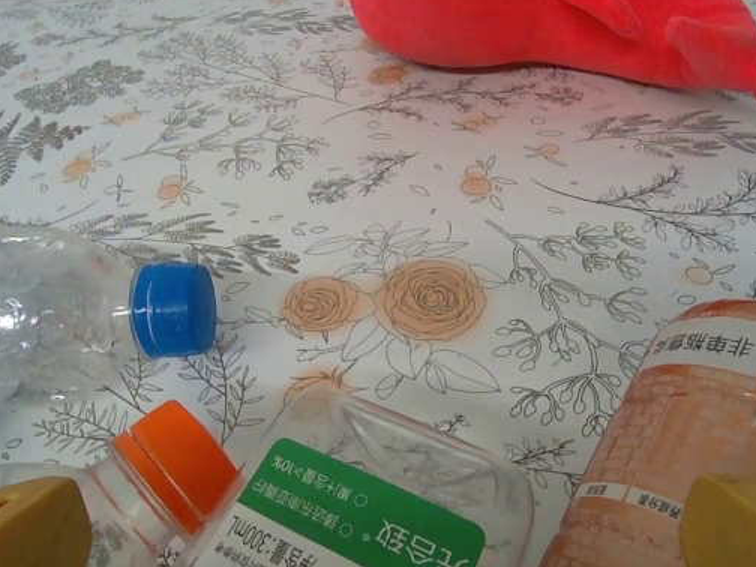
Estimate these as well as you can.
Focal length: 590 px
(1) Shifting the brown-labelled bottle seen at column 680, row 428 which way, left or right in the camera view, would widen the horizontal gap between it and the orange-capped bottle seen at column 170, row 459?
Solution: right
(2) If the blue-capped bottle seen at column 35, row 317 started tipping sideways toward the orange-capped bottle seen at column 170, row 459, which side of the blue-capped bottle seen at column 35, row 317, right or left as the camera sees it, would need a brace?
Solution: right
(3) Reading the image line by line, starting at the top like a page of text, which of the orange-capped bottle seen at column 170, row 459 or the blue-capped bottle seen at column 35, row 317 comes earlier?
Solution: the blue-capped bottle
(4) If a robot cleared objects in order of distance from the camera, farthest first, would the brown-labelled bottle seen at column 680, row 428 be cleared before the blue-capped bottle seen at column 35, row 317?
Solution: no
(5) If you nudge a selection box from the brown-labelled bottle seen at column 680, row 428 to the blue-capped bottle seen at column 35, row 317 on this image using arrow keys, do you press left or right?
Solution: left
